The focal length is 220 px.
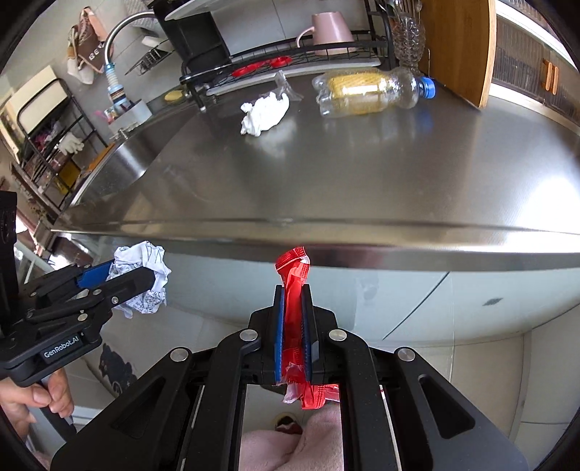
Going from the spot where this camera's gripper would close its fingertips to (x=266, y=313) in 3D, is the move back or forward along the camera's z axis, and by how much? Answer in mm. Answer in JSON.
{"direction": "back", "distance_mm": 34}

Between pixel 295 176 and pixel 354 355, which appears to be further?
pixel 295 176

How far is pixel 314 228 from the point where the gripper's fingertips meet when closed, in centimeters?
5.7

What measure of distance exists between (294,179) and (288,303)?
0.121m

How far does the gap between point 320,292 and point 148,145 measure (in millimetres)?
850

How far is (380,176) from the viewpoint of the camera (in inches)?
6.80

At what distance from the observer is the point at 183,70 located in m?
0.329

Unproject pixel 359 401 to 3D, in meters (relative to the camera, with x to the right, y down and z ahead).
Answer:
(0.018, 0.042, 0.044)

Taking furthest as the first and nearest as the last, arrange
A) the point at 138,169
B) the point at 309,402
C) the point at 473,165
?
the point at 138,169 → the point at 473,165 → the point at 309,402

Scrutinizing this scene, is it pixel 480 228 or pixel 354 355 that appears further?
pixel 480 228

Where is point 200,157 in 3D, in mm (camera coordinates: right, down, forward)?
(-123, -112, 277)

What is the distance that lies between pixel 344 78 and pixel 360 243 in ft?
0.604

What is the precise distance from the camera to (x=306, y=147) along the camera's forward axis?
22.0 centimetres

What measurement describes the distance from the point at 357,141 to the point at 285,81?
17.8 cm

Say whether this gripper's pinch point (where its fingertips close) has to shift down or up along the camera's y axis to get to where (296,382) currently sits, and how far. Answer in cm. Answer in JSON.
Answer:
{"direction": "down", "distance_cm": 3.5}

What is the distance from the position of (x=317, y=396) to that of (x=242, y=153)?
24.8 cm

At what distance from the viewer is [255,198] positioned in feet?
0.645

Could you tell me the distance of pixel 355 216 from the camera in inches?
6.20

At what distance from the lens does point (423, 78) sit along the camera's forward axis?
189mm

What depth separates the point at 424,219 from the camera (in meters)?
0.140

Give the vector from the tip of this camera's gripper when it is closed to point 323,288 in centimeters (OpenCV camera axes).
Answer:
(4.5, 3.2, 16.7)

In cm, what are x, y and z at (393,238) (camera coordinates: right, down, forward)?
(7.0, 0.0, 14.0)

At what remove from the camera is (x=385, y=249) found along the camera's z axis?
0.460 ft

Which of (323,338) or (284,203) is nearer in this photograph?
(323,338)

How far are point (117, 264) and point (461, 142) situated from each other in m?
0.364

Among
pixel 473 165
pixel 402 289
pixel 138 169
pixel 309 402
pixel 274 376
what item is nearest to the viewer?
pixel 274 376

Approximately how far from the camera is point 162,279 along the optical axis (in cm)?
16.9
